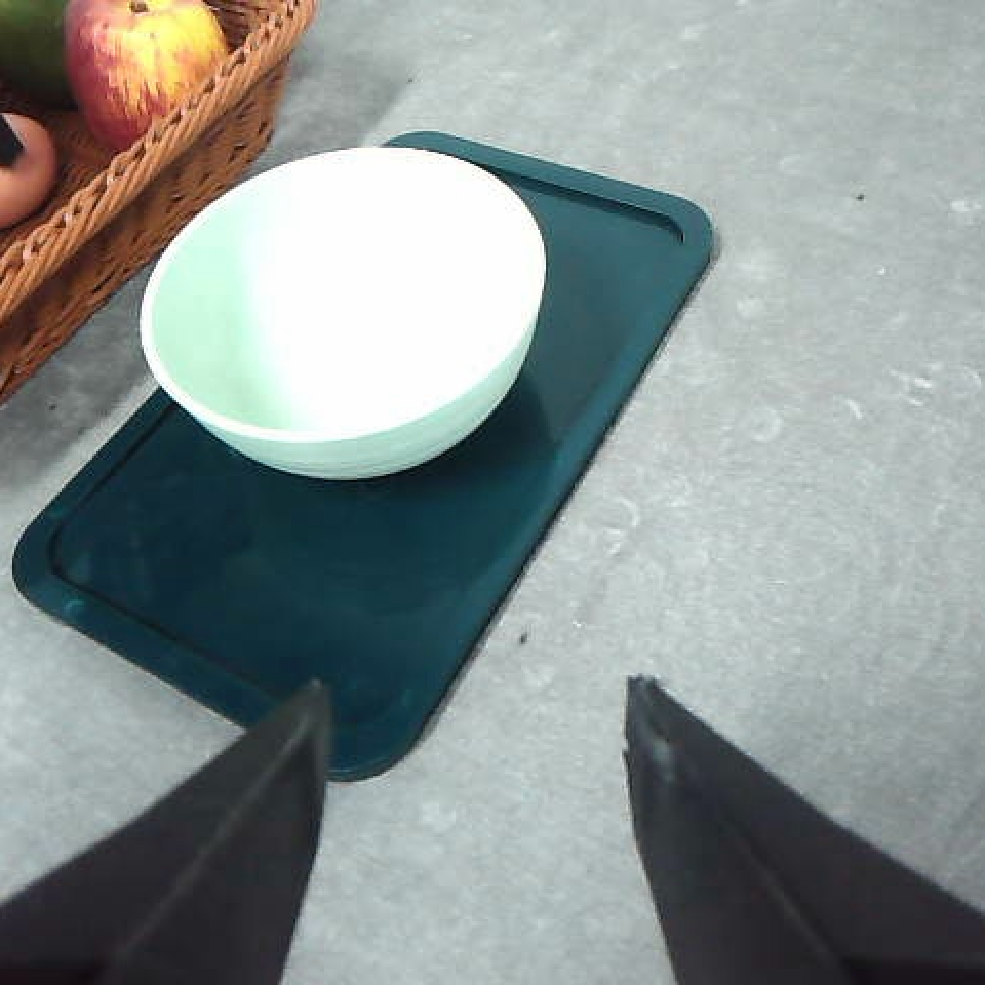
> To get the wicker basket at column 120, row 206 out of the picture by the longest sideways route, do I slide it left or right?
right
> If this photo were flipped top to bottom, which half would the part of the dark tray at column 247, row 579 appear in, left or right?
left
